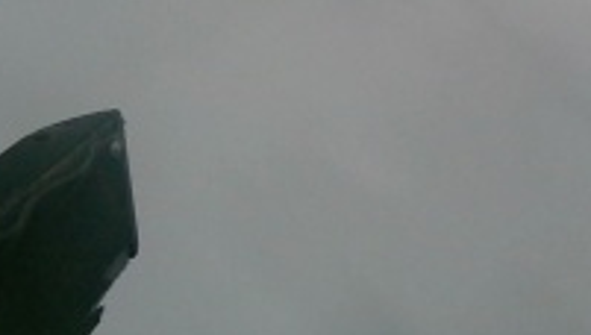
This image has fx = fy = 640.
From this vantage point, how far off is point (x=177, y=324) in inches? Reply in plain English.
About 7.8 inches.
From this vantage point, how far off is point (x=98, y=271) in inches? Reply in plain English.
About 3.3 inches.
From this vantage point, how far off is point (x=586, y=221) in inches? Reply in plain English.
About 7.6 inches.
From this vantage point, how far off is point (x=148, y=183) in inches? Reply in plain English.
About 8.8 inches.
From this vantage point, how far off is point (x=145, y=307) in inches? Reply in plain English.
About 8.0 inches.
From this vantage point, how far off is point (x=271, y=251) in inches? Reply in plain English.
About 8.1 inches.
